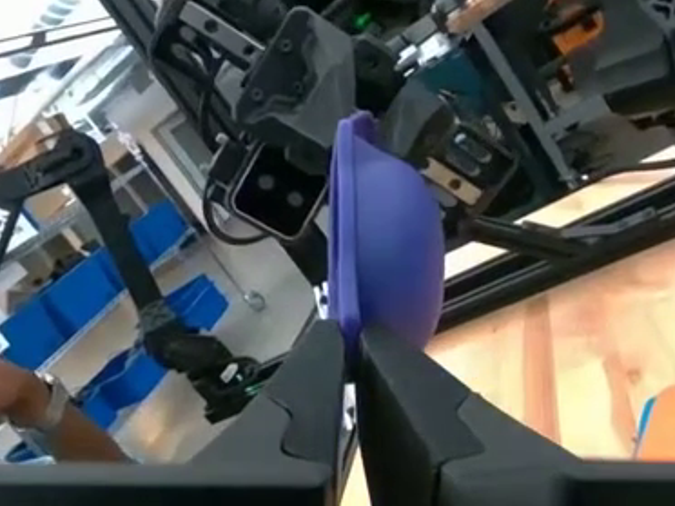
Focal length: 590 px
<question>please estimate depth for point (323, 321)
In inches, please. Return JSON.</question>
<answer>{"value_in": 4.1}</answer>
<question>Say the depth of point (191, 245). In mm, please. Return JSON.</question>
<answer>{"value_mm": 4000}</answer>
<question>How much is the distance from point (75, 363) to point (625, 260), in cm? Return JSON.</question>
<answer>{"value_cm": 358.6}</answer>
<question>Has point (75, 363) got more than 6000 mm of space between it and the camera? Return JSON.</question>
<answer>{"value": false}</answer>
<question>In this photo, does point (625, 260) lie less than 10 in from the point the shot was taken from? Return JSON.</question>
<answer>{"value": false}</answer>
